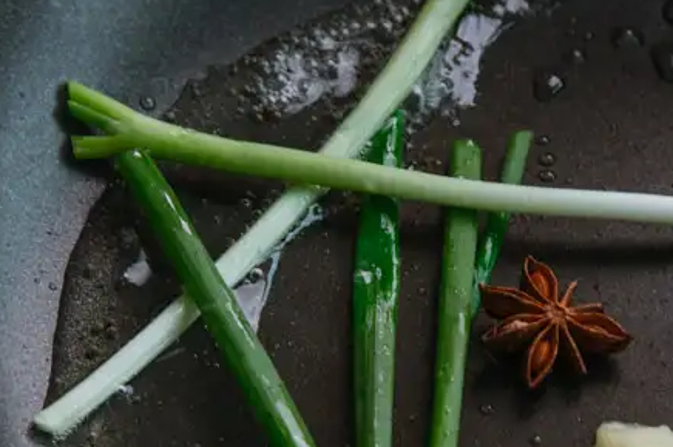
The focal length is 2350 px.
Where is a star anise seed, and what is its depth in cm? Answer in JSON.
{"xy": [547, 326], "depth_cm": 42.4}
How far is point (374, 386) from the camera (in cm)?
41.2
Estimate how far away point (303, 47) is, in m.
0.469
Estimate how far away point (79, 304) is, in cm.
43.1
